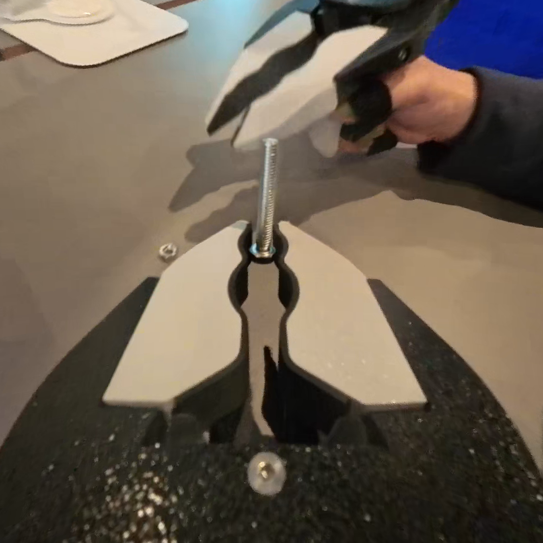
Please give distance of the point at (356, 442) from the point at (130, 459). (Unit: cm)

3.8 cm

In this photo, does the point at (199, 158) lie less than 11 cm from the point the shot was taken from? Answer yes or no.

No

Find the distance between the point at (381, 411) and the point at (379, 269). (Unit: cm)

16.1 cm

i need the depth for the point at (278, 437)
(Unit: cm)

15.7 cm

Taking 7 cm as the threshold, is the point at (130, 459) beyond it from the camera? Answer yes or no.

No

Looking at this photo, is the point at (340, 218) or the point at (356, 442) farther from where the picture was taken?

The point at (340, 218)

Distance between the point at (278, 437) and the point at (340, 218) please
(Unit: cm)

14.8 cm

